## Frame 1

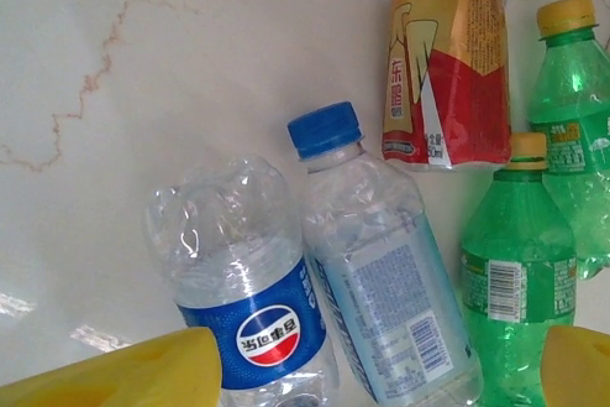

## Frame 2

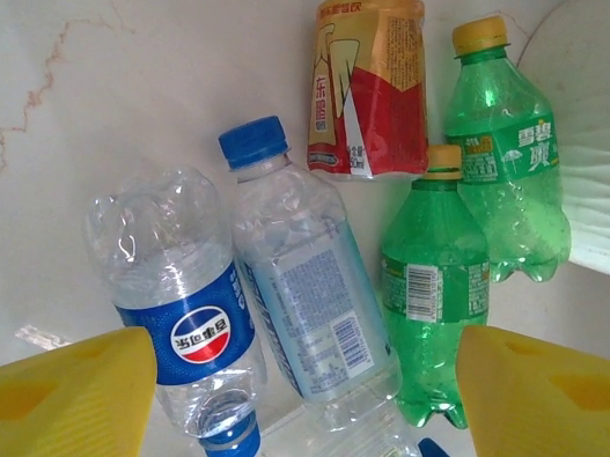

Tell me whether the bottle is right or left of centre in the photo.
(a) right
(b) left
a
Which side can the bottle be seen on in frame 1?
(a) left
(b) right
b
